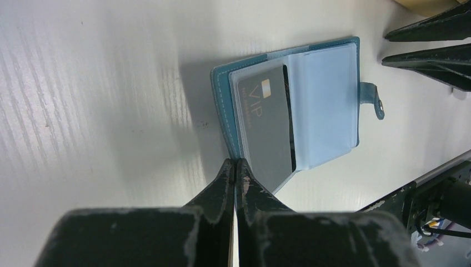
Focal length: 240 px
Prompt: I'm curious how wide the teal wallet at (290, 93) is.
A: 3.9 inches
B: 6.8 inches
Response: A

